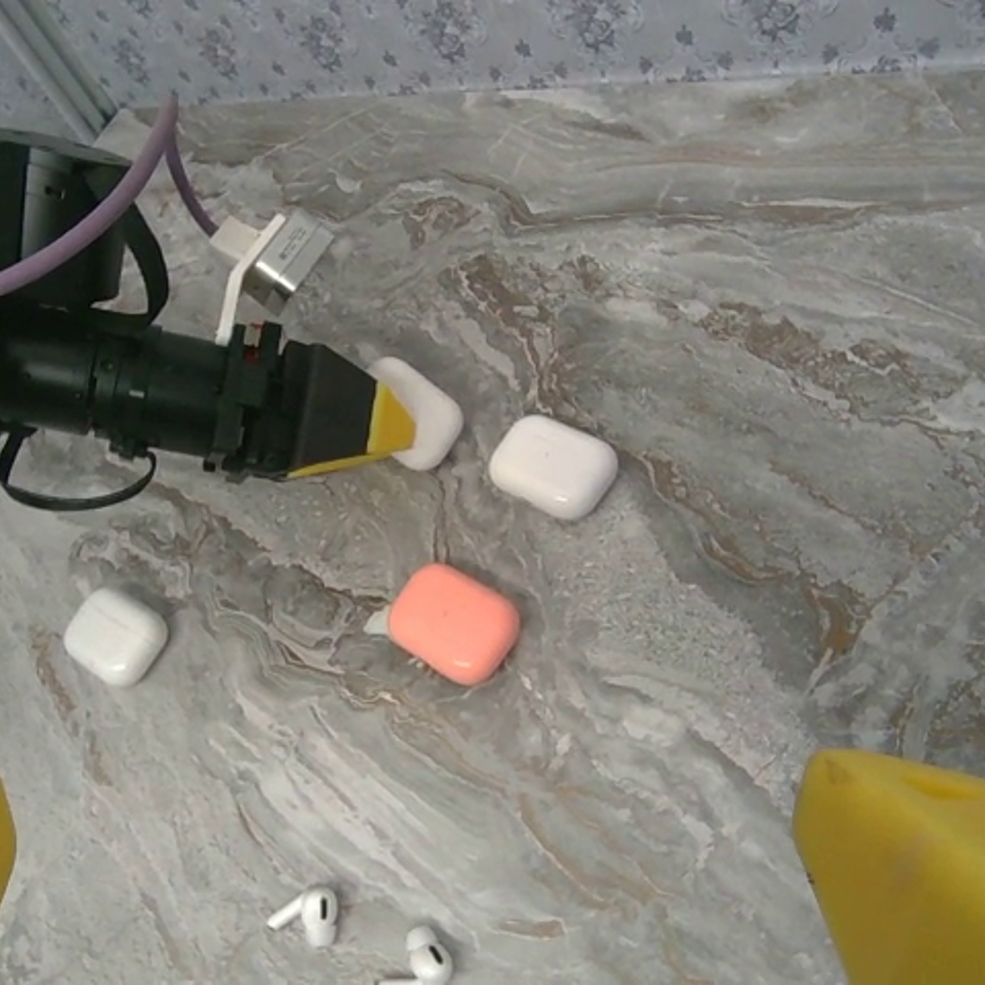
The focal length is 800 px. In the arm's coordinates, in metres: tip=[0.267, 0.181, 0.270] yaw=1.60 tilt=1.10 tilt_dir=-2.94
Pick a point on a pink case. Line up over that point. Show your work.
Pink case: pixel (454, 622)
Going straight down, the gripper lands at: (636, 968)
Error right in the image: about -0.054 m
Error up in the image: about 0.136 m
Image right, in the arm's axes = (cos(yaw), sin(yaw)) = (cos(1.60), sin(1.60)) = (-0.029, 1.000)
Image up, in the arm's axes = (-sin(yaw), cos(yaw)) = (-1.000, -0.029)
Move = error right * image right + error up * image up = -0.054 * (-0.029, 1.000) + 0.136 * (-1.000, -0.029) = (-0.134, -0.058) m
Goal = tip + move = (0.267, 0.181) + (-0.134, -0.058) = (0.133, 0.123) m
Length of the move = sqrt((-0.134)^2 + (-0.058)^2) = 0.146 m
Lined up already (within 0.02 m)? 0.146 >= 0.02, so no
